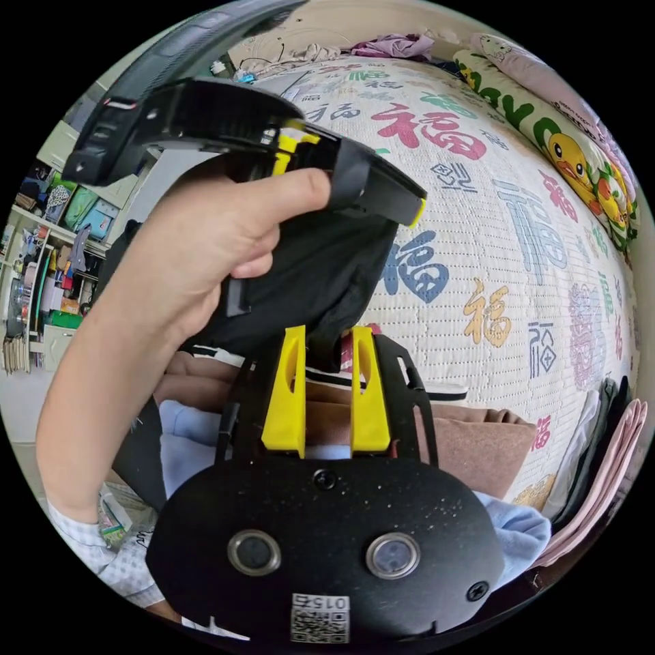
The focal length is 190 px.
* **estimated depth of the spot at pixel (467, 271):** 194 millimeters
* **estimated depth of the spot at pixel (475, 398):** 187 millimeters
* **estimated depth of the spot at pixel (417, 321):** 203 millimeters
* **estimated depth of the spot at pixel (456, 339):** 195 millimeters
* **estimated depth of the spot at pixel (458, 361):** 194 millimeters
